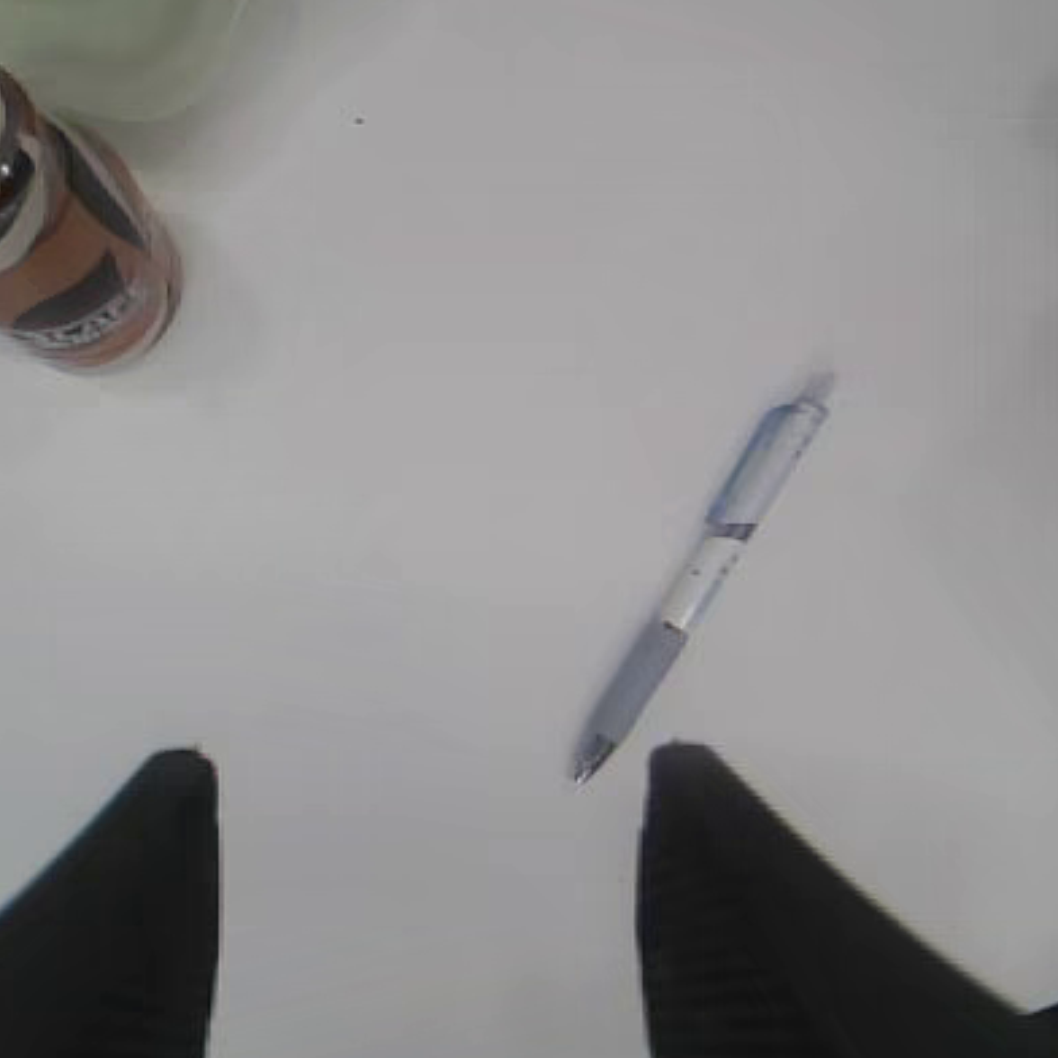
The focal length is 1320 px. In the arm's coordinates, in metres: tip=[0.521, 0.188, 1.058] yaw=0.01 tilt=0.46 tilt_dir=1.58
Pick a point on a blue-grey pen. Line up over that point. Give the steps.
Blue-grey pen: at (789, 427)
Spot straight below the gripper: (418, 681)
Gap right in the picture ≈ 0.115 m
Gap up in the picture ≈ 0.079 m
Picture right, in the arm's axes = (cos(yaw), sin(yaw)) = (cos(0.01), sin(0.01)) = (1.000, 0.010)
Picture up, in the arm's axes = (-sin(yaw), cos(yaw)) = (-0.010, 1.000)
Move = gap right × picture right + gap up × picture up = 0.115 × (1.000, 0.010) + 0.079 × (-0.010, 1.000) = (0.114, 0.080) m
Target = tip + move = (0.521, 0.188) + (0.114, 0.080) = (0.635, 0.268) m
Length of the move = √(0.114² + 0.080²) = 0.139 m
Lined up before the move (within 0.02 m)? 0.139 ≥ 0.02, so no
